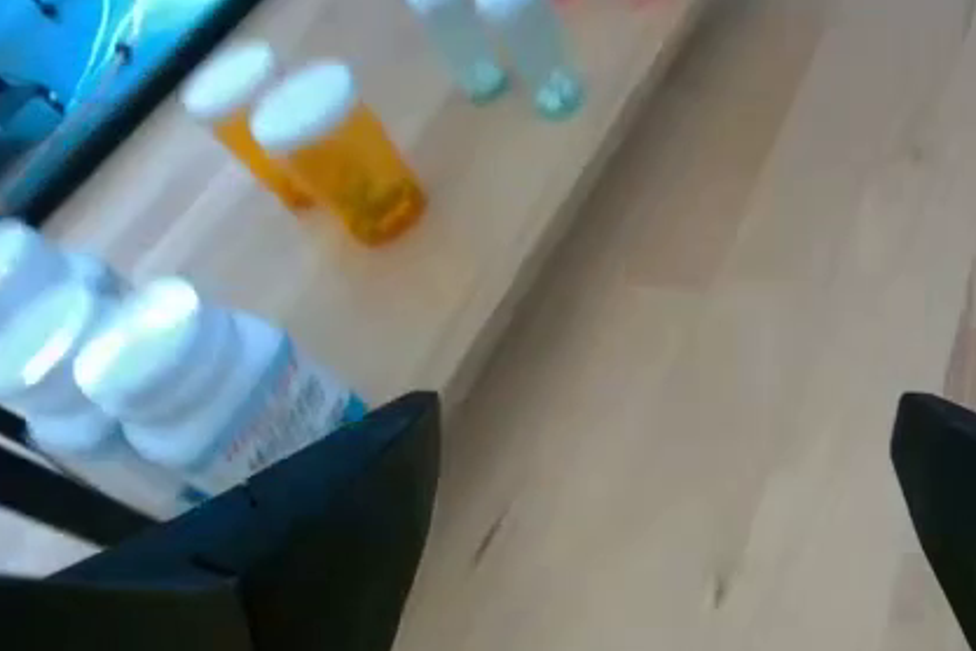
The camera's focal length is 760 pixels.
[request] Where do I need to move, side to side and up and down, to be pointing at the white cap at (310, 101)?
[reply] 12.0 centimetres left, 3.1 centimetres up
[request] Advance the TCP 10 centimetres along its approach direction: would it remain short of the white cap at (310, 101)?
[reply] yes
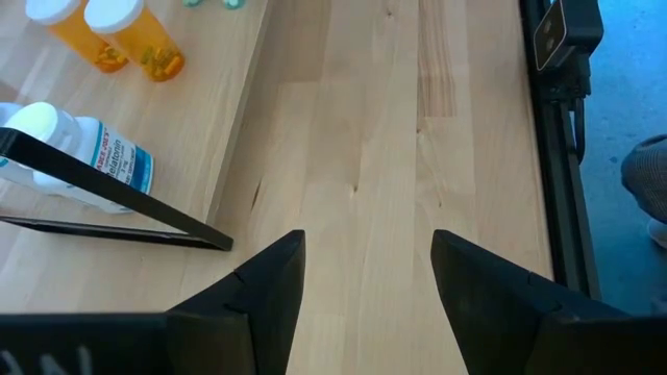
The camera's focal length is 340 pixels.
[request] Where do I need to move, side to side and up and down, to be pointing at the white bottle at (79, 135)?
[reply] 17.0 centimetres left, 1.7 centimetres up
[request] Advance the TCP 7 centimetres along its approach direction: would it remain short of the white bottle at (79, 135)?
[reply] yes
